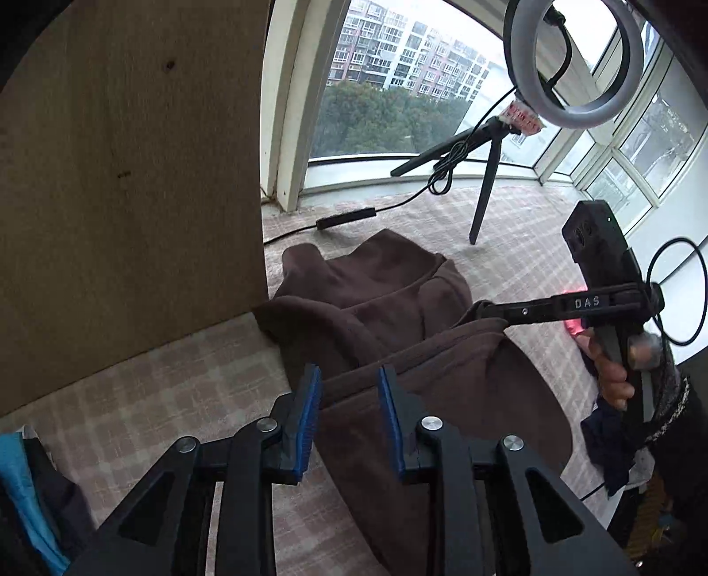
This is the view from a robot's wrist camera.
[request] distance the black tripod at (488, 179) and the spot at pixel (484, 242)
[reply] 3.8 in
[request] Say whether the pink-and-cream checked blanket at (186, 375) is located less than 5 in from the camera that shot this. Write 1 for yes and 0 for no.
[reply] 0
[request] What distance separates the brown fleece garment at (398, 310) from the camera?
[reply] 10.0 in
